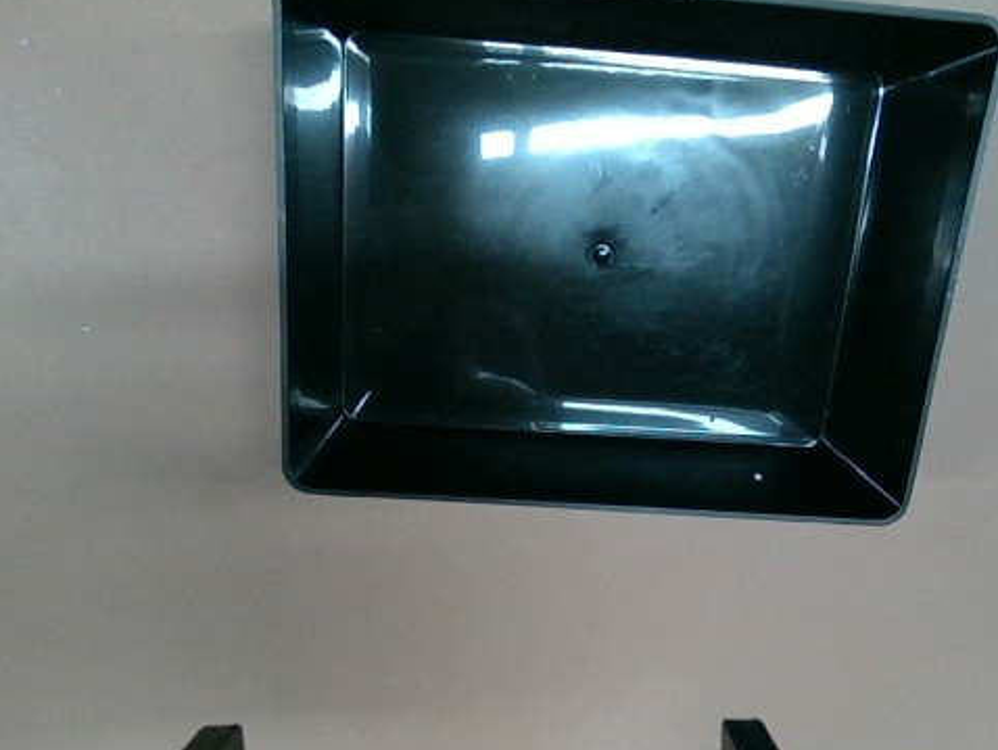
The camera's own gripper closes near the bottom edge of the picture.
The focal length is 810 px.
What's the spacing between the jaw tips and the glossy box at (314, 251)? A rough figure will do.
My estimate: 32 centimeters.
